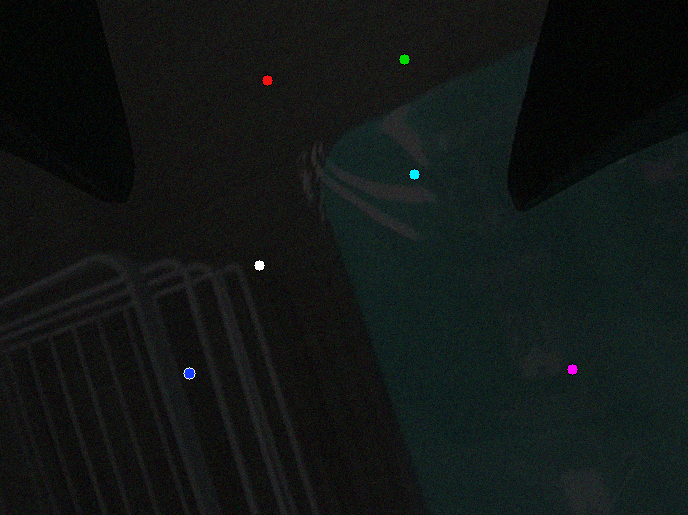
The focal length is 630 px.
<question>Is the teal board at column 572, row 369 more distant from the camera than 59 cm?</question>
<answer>no</answer>
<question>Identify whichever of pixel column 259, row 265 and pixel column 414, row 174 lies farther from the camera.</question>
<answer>I think pixel column 259, row 265.</answer>
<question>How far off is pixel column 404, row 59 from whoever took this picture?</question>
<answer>About 31.6 cm.</answer>
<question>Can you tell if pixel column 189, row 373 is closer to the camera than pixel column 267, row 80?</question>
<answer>no</answer>
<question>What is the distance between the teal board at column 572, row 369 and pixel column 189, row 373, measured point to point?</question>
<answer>The distance is about 24.1 cm.</answer>
